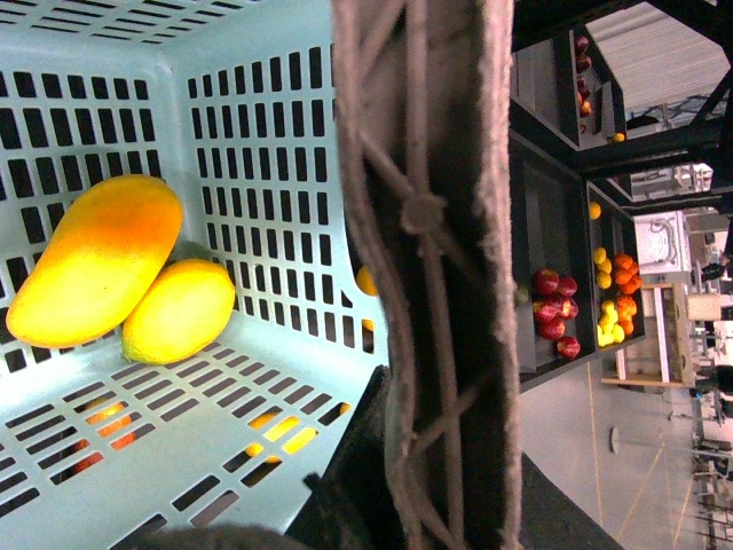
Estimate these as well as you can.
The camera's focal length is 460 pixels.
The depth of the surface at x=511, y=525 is 5.5 centimetres.
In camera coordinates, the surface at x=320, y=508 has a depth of 5.8 centimetres.
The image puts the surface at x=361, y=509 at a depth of 5.8 centimetres.
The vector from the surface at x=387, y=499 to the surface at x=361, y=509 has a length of 0.4 centimetres.
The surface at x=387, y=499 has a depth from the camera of 6.1 centimetres.
